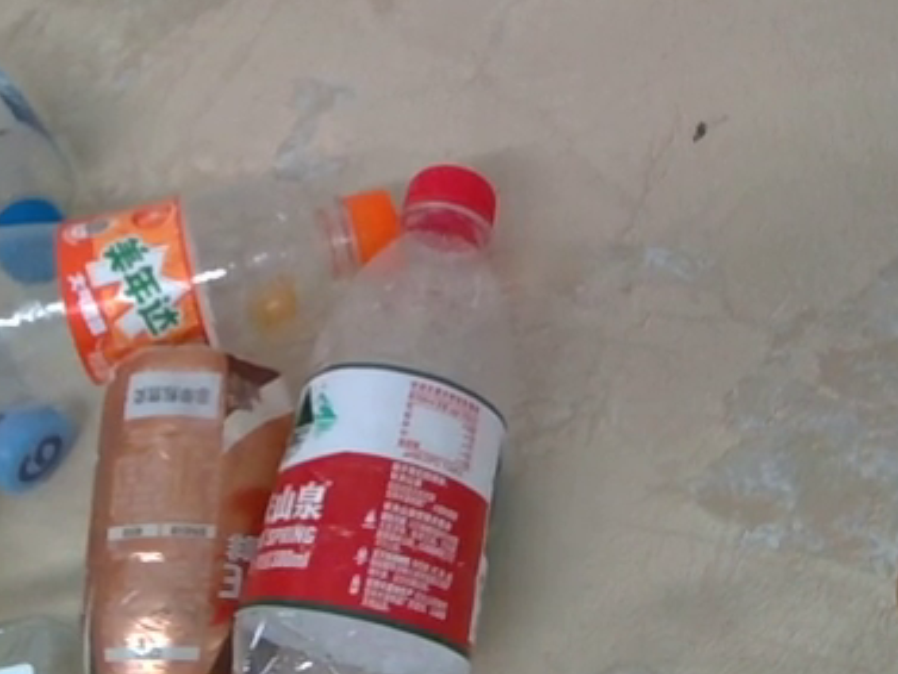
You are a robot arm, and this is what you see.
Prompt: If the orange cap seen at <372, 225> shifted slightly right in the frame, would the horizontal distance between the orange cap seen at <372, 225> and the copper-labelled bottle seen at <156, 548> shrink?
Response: no

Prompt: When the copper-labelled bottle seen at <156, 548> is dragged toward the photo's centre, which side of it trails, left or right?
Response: left

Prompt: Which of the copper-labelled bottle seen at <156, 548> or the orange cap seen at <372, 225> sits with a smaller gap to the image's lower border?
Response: the copper-labelled bottle

